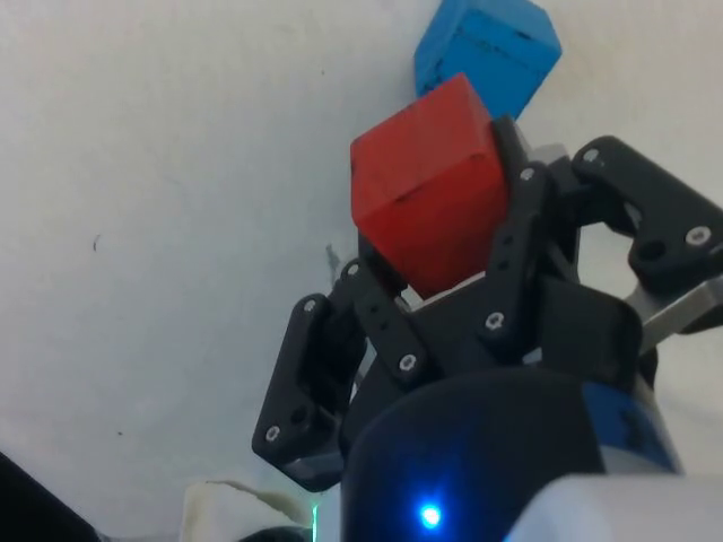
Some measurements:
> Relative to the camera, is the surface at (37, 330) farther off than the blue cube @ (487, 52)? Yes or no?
Yes.
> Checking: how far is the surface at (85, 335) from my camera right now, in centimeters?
51.6 centimeters.
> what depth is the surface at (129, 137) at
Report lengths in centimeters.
40.4 centimeters.
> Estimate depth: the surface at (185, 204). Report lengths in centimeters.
43.4 centimeters.
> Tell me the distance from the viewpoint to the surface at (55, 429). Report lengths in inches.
23.5 inches.
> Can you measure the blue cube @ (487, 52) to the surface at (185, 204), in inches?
8.5 inches.
